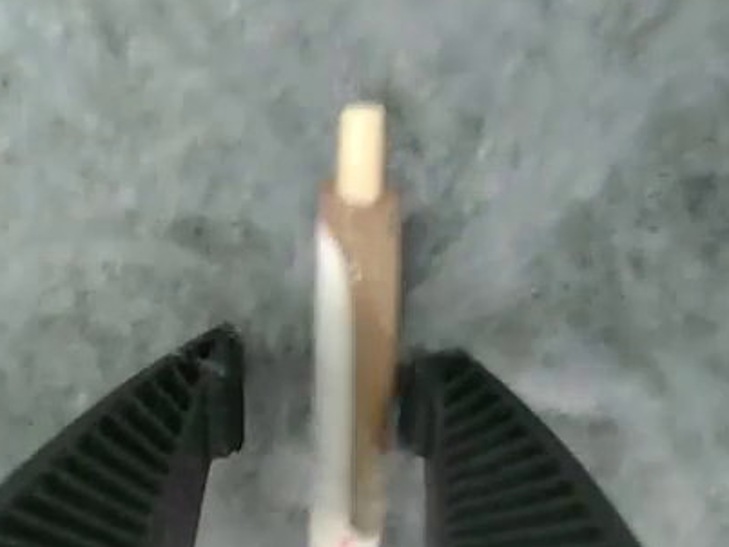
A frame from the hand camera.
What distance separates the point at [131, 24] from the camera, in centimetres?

Roughly 10.7 centimetres from the viewpoint.

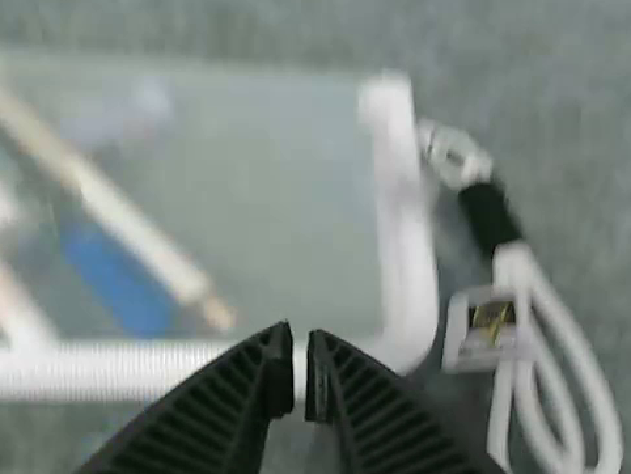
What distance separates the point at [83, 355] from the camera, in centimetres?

Roughly 18.7 centimetres from the viewpoint.

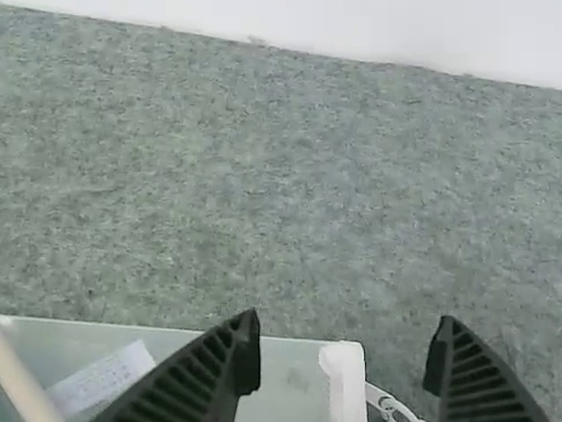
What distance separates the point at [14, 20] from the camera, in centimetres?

Roughly 39.7 centimetres from the viewpoint.

